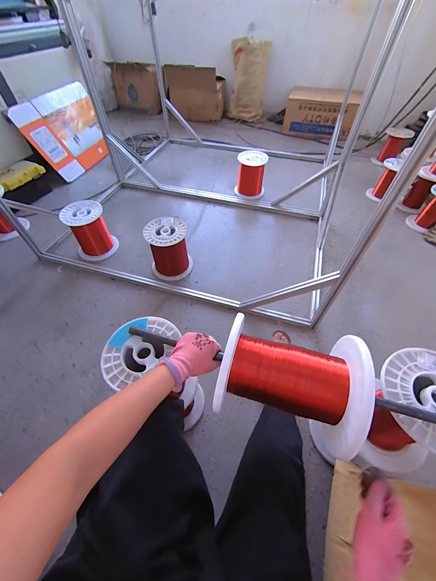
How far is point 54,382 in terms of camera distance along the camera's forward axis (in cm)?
90.3

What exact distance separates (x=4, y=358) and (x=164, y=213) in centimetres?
107.7

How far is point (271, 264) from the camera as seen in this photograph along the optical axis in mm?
1307

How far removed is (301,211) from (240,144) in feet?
3.573

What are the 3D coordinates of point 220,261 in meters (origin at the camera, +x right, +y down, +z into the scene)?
(0.016, -0.159, 1.304)

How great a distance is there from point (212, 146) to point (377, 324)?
6.326ft

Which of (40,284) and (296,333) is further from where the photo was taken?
(40,284)

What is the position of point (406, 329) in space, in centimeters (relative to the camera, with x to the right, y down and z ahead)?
(82.0, 16.8, 103.9)

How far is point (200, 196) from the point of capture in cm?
160.2

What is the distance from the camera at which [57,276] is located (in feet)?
3.978

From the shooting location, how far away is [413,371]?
0.480m

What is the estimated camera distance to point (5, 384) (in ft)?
2.948

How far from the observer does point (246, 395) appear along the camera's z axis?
0.443 meters

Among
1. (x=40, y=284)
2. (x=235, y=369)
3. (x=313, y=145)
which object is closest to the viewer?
(x=235, y=369)

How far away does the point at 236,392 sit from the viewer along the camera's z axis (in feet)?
1.452

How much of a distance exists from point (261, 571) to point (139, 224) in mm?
1487

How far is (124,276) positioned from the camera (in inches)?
47.74

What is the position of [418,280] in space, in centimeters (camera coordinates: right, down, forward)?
(100.9, -5.1, 120.7)

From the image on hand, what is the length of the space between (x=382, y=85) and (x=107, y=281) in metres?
2.376

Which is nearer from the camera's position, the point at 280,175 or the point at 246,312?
the point at 246,312

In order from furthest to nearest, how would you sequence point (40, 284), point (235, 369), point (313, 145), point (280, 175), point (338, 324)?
point (313, 145)
point (280, 175)
point (40, 284)
point (338, 324)
point (235, 369)

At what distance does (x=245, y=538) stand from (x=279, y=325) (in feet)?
2.408

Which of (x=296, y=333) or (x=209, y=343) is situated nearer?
(x=209, y=343)
